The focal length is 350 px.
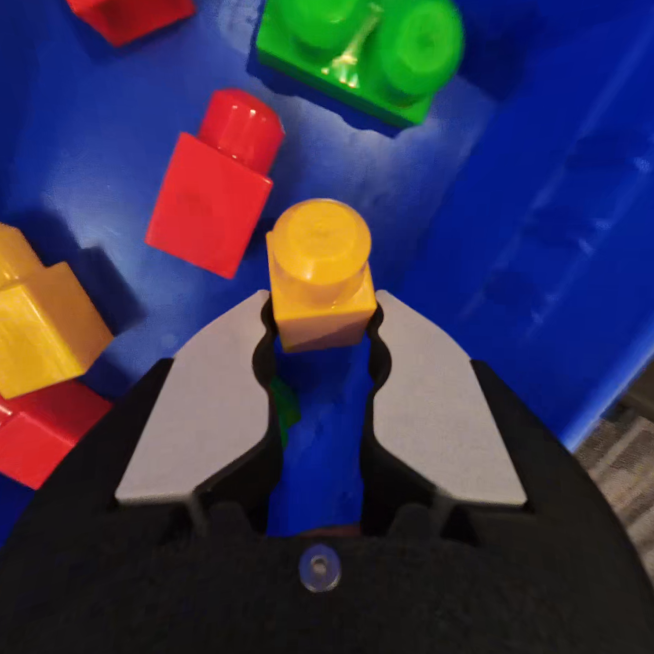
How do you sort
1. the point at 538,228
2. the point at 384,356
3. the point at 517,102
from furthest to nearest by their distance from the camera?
the point at 517,102
the point at 538,228
the point at 384,356

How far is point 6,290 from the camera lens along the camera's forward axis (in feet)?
0.39

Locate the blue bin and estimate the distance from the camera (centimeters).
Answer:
[542,173], 12.1 centimeters

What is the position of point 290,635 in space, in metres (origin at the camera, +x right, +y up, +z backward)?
(-0.004, -0.037, -0.044)

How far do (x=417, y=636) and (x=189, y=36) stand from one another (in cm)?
17.2

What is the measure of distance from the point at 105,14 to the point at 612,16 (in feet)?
0.51

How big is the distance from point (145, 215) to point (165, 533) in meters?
0.13

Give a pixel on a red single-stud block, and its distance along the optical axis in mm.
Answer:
[217, 191], 116 mm

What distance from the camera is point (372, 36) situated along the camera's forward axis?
111 mm

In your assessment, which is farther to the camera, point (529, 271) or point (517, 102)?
point (517, 102)

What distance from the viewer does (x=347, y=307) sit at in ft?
0.35

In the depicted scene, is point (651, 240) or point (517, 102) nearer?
point (651, 240)

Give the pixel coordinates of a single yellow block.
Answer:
(322,287)

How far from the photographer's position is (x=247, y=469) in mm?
69

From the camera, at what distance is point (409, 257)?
171 mm

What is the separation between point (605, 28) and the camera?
0.371 ft

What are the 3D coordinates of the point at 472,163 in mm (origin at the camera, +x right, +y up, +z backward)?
(63, 71, -153)

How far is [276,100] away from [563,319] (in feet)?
0.42

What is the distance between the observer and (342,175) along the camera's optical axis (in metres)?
0.15

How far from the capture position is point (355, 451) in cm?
16.8

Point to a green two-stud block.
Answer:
[355, 36]
